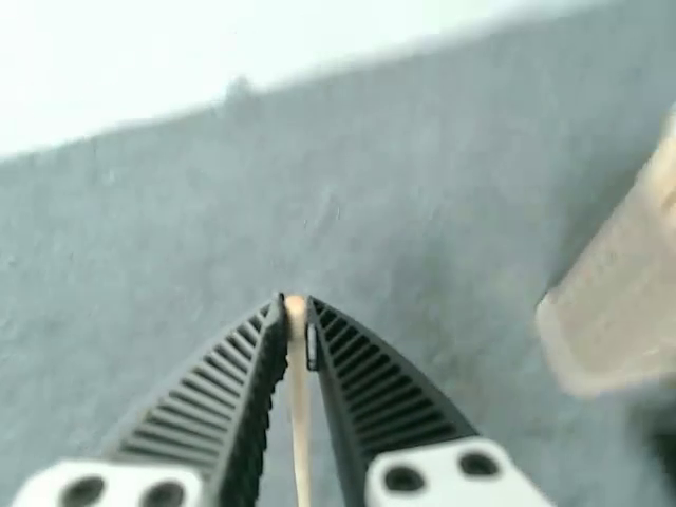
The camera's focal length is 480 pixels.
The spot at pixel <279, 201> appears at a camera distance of 14.9 inches.
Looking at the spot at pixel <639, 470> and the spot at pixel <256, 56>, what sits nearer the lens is the spot at pixel <639, 470>.
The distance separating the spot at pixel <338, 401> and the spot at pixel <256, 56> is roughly 15.7 inches.
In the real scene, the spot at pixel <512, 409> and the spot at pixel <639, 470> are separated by 3.2 inches, point to point.
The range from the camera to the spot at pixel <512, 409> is 12.0 inches.
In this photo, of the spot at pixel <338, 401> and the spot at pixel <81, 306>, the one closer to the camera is the spot at pixel <338, 401>.
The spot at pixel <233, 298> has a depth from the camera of 13.8 inches.
